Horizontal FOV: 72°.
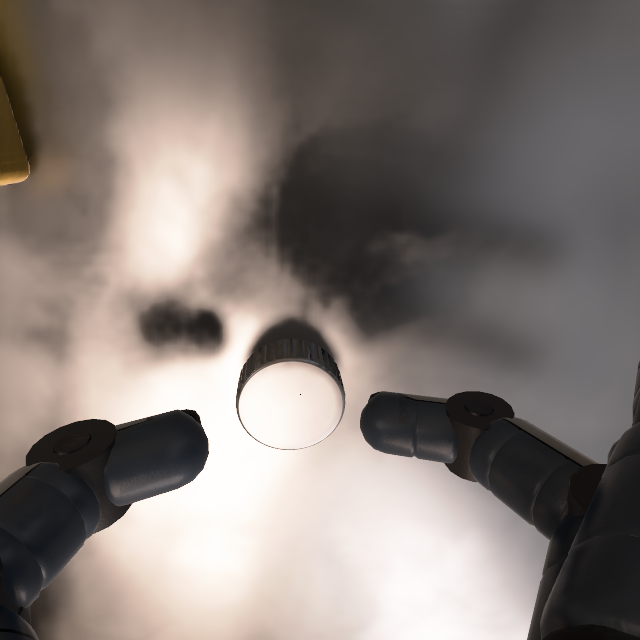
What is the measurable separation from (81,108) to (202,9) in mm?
39

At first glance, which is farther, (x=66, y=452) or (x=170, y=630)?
(x=170, y=630)

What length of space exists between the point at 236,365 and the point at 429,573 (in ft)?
0.428

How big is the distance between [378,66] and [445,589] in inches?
8.17

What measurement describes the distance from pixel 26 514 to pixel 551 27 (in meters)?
0.165

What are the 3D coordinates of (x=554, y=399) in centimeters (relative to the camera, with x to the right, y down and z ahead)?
(8.5, 2.9, 16.0)

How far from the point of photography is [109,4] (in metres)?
0.103

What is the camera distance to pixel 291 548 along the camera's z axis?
17.8 centimetres

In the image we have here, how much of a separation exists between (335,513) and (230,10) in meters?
0.167

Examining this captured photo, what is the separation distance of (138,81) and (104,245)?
0.044 metres

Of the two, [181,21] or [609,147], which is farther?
[609,147]

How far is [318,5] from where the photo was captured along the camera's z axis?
0.351 ft

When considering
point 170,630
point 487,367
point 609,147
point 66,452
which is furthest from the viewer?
point 170,630

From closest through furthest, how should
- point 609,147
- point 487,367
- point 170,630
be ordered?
point 609,147 → point 487,367 → point 170,630

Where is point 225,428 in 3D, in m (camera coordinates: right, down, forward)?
(-0.033, 0.038, 0.153)

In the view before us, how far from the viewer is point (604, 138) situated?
12.5 cm

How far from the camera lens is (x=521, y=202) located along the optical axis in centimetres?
13.0

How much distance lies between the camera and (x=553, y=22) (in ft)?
0.370

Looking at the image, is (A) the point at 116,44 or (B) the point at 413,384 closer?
(A) the point at 116,44

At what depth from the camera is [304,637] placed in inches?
7.91

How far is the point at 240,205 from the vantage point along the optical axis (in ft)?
0.406

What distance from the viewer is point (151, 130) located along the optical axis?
11.4cm

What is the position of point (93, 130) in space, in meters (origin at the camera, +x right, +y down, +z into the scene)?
(-0.058, -0.049, 0.113)
